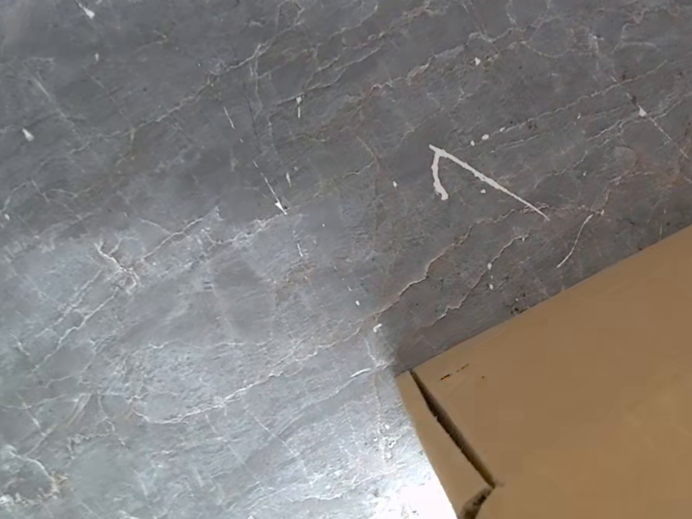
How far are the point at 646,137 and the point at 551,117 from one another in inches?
2.19

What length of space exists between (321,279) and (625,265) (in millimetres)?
149

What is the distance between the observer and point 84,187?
255 mm

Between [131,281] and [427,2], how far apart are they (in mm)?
180

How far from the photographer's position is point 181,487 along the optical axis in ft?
0.831

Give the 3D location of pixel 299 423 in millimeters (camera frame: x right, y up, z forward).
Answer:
(-20, -73, 253)

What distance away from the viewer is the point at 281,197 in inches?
10.00

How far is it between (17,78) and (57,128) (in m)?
0.023

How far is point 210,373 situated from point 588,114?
221mm

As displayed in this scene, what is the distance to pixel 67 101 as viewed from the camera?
0.836 ft

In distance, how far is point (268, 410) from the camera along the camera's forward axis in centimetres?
25.3

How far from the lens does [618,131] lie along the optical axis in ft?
0.832

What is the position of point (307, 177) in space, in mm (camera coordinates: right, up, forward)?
(-14, 35, 254)

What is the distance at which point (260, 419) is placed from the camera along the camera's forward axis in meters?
0.253

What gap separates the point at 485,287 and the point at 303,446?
4.47 inches

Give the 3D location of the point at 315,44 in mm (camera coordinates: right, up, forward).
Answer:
(-10, 92, 255)

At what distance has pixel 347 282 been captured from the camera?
0.832 ft

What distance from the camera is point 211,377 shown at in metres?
0.254
